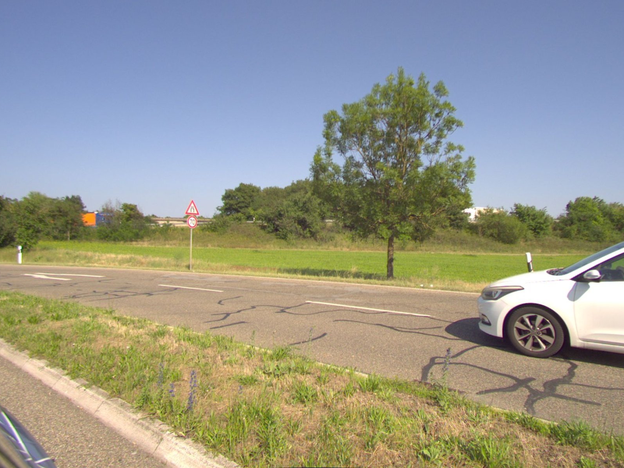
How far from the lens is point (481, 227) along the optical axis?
6418 centimetres

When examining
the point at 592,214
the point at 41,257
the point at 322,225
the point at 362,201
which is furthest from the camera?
the point at 592,214

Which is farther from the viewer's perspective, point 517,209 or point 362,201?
point 517,209

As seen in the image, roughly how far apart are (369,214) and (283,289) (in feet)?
14.4

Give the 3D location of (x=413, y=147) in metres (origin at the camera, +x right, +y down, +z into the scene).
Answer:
(3.72, -3.08, 14.12)

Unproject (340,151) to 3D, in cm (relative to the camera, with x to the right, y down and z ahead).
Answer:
(113, -317, 1539)

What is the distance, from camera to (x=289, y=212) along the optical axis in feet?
201

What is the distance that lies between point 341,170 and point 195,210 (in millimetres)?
8542

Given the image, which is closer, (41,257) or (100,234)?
(41,257)

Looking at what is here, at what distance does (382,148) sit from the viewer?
14355 mm

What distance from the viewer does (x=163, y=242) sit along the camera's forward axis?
204 feet

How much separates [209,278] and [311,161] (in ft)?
19.1

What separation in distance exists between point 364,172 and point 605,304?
11360mm

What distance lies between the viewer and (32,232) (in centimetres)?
3205

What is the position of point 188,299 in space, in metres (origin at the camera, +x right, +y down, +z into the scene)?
(-2.98, 1.56, 9.54)

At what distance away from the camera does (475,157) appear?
42.3 ft

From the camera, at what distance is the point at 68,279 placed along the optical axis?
607 inches

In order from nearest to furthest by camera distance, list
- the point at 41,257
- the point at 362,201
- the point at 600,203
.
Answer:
the point at 362,201 < the point at 41,257 < the point at 600,203

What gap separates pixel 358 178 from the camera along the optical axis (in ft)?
48.6

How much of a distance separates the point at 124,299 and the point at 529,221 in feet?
228

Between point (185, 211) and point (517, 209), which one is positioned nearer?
point (185, 211)

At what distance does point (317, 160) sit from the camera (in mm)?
14028

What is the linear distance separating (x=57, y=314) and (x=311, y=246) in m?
50.8
